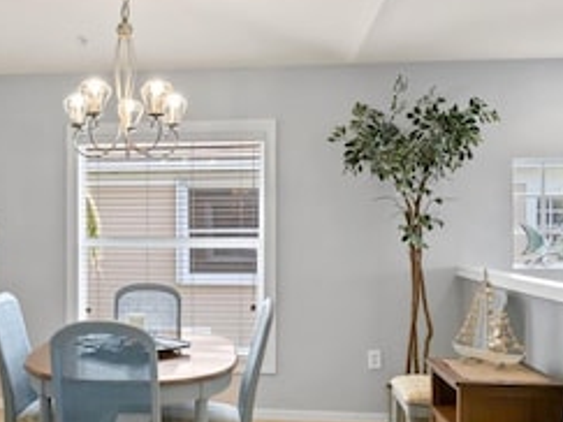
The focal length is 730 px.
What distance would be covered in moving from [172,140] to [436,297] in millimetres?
2059

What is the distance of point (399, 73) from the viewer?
5.15 metres

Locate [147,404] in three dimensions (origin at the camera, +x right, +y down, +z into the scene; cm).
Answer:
(-48, 69, 254)

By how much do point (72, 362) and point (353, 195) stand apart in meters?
2.93

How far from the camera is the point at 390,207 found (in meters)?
5.10

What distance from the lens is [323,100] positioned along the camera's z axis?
511 centimetres

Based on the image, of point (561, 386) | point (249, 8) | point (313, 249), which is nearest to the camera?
point (561, 386)

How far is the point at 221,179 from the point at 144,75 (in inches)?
35.9

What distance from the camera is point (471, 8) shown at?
13.3 ft

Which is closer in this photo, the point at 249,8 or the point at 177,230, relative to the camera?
the point at 249,8

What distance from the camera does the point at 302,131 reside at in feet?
16.7

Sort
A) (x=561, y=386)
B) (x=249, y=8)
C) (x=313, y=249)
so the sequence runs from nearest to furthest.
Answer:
(x=561, y=386)
(x=249, y=8)
(x=313, y=249)

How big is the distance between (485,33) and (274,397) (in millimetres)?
2627

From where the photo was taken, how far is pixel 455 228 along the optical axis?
512 cm

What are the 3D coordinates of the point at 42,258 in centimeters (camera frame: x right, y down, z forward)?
(-171, 34, 499)

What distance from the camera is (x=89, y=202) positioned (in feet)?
16.8

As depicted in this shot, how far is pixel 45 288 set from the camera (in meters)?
4.98

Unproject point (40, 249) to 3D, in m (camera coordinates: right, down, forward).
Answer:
(-1.72, 0.27, 4.99)

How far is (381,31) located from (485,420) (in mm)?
2263

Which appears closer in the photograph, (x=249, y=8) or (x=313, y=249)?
(x=249, y=8)

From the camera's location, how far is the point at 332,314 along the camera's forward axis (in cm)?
506

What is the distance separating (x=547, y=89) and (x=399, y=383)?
2301mm

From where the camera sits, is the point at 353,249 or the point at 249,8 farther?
the point at 353,249
